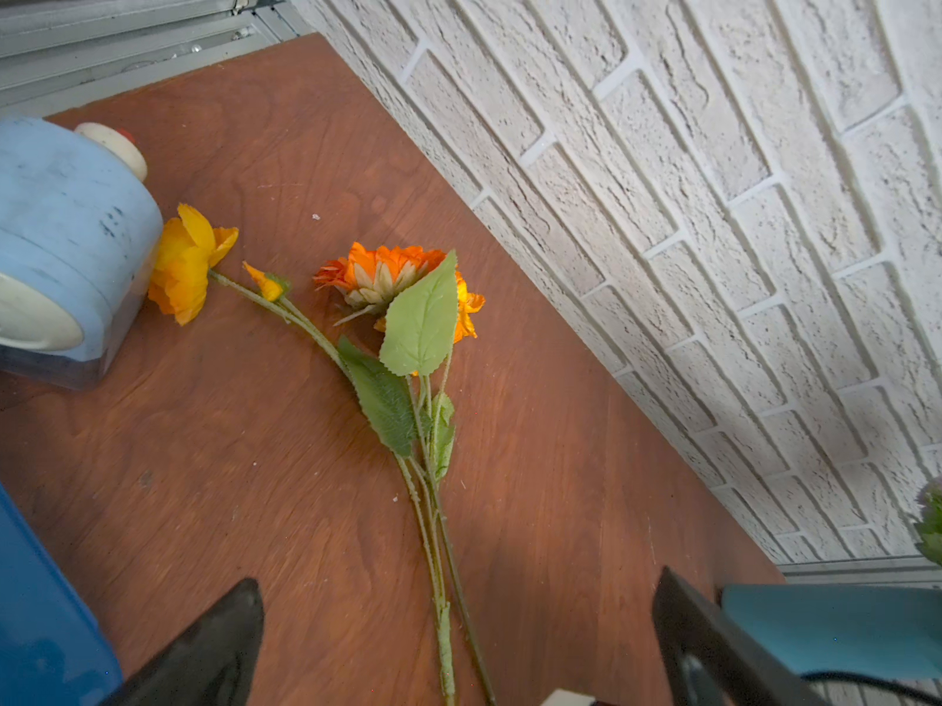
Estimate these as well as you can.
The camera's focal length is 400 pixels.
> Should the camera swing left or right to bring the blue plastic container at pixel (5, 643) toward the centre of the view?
left
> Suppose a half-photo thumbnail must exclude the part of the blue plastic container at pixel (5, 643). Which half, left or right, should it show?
right
